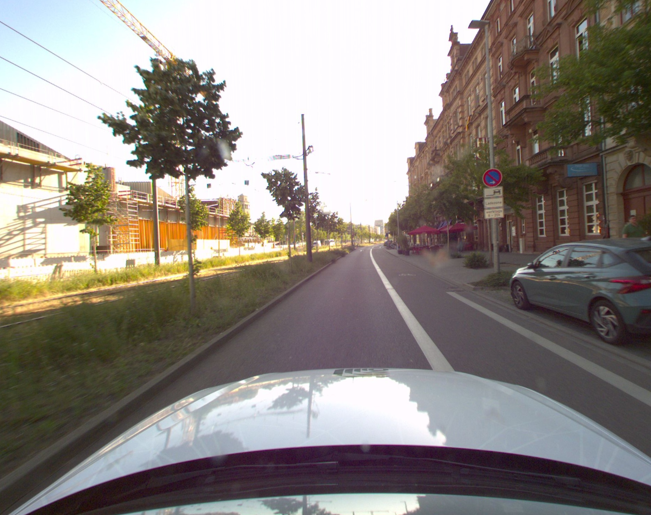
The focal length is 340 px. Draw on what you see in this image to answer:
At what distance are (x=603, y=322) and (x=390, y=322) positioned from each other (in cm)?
341

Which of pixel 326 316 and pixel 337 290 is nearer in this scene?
pixel 326 316

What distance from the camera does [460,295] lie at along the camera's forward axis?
9.69 metres

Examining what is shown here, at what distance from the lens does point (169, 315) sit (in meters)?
6.71

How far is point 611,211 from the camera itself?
1370 centimetres

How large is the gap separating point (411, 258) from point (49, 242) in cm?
3438

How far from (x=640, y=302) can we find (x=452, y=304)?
4301 mm

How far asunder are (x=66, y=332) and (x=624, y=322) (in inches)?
302

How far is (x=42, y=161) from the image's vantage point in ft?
113

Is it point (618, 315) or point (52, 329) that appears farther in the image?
point (52, 329)

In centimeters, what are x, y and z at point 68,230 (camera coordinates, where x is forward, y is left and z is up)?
(3689, 2588, 286)

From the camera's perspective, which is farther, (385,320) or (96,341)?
(385,320)

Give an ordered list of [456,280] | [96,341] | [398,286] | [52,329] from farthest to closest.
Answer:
1. [456,280]
2. [398,286]
3. [52,329]
4. [96,341]

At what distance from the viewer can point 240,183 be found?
22242mm

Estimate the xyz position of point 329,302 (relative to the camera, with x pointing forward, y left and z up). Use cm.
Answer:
(897, -16, -116)

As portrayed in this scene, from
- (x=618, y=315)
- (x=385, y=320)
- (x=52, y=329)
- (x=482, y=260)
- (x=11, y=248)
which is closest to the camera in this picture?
(x=618, y=315)

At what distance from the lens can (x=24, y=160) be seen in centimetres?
3128

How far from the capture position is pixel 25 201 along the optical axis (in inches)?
1295

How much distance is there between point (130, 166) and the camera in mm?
6871

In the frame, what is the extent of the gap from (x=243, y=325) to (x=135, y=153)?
13.4 ft

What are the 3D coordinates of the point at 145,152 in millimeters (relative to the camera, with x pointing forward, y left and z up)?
(6496, 3284, 1931)

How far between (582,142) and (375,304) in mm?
5762

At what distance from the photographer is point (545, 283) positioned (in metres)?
5.92
